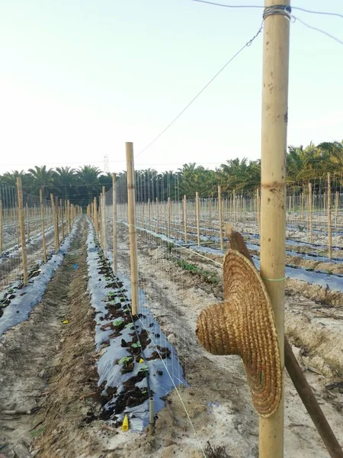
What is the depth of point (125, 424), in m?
2.660
